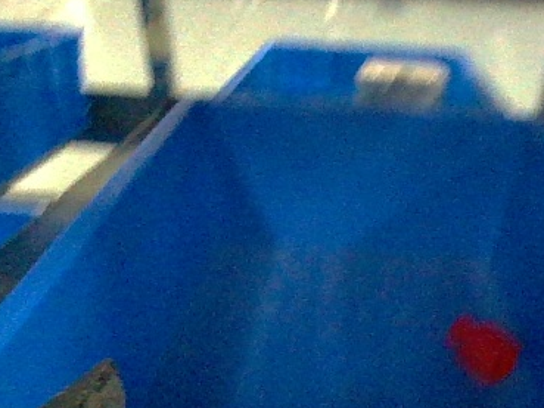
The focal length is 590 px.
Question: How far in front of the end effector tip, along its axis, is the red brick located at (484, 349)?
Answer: 309 millimetres

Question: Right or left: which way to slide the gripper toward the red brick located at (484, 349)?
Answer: Right

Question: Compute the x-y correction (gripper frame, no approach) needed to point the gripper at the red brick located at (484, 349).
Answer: Right: 131 millimetres, down: 249 millimetres

